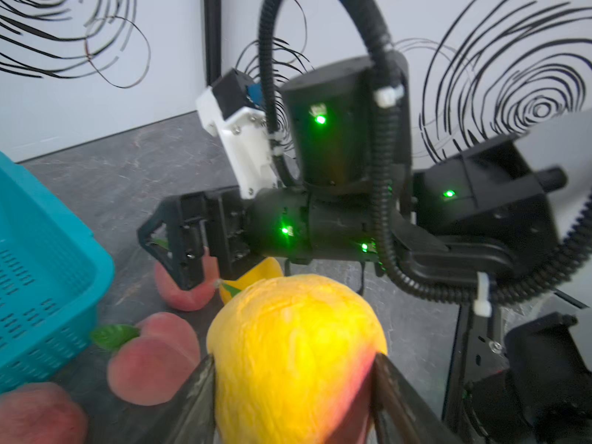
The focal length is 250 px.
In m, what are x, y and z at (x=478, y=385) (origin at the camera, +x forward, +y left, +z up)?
(0.285, -0.209, -0.176)

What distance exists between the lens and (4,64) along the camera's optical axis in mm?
384

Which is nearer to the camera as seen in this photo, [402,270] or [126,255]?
[402,270]

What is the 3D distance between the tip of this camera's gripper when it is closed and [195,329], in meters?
0.243

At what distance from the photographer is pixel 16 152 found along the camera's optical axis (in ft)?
1.417

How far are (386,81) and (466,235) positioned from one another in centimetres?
8.9

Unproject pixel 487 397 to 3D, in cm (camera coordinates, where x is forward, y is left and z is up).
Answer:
(26.6, -20.6, -17.7)

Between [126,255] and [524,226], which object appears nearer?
[524,226]

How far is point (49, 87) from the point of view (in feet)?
1.430

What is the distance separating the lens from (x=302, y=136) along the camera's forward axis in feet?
0.449

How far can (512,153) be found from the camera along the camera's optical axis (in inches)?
5.50

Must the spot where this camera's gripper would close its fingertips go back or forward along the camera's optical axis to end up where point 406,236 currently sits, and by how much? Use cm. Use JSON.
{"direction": "forward", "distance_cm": 4.6}

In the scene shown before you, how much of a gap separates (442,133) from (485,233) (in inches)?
15.53

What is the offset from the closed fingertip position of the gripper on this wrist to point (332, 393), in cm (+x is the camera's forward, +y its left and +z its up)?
(-2.3, -1.2, 0.5)

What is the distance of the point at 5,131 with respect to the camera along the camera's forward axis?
41.2cm

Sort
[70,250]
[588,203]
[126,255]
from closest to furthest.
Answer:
[588,203]
[70,250]
[126,255]

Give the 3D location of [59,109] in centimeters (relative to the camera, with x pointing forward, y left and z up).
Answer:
(45.8, 44.1, 19.5)

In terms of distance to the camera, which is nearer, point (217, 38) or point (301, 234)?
point (301, 234)

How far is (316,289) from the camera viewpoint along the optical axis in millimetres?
92

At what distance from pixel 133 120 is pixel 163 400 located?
575 millimetres

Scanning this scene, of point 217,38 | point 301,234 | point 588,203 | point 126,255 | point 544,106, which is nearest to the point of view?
point 588,203

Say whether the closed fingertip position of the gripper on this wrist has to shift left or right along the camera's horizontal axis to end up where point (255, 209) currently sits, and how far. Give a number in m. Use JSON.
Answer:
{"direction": "left", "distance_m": 0.031}

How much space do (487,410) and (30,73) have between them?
78.4 cm

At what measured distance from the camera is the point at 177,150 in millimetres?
527

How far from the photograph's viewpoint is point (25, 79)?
408 mm

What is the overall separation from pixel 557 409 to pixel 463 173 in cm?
21.1

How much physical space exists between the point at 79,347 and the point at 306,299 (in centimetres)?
28.6
